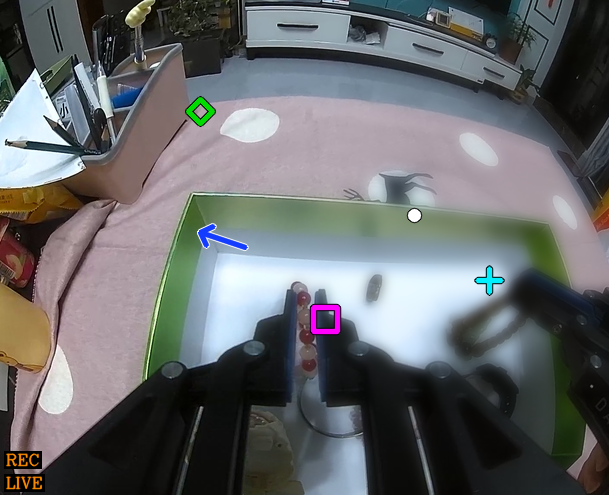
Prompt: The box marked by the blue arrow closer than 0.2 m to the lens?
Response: yes

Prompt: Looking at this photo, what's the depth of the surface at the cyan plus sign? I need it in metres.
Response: The camera is 0.203 m from the surface at the cyan plus sign.

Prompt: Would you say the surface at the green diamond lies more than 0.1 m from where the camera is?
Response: yes

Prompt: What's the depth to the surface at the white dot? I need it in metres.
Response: Estimated at 0.150 m.

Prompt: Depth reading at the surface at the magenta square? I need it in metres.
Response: Around 0.097 m.

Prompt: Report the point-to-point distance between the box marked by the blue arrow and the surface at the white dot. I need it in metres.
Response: About 0.132 m apart.

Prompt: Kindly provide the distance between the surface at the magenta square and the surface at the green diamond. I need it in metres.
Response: That's roughly 0.323 m.

